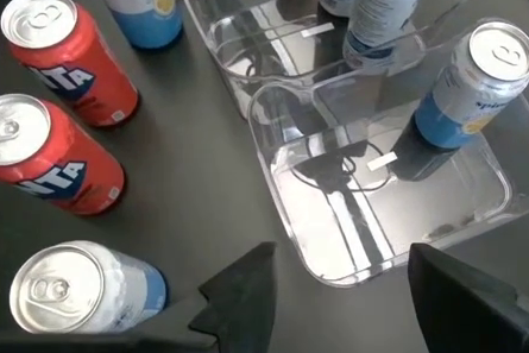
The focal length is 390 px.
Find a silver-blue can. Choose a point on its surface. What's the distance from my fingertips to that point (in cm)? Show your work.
Where the fingertips would meet: pixel (346, 256), depth ≈ 10.9 cm
Silver-blue can: pixel (468, 86), depth ≈ 31.0 cm
Ahead = object depth - fingertip depth = 31.0 - 10.9 = 20.1 cm
Right of the fingertips ≈ 11.9 cm
Down from the fingertips ≈ -10.3 cm
Straight-line distance = √(ahead² + right² + down²) = √(20.1² + 11.9² + (-10.3)²) = 25.5 cm
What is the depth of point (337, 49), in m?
0.445
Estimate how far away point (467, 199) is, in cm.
40.0
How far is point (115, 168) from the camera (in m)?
0.361
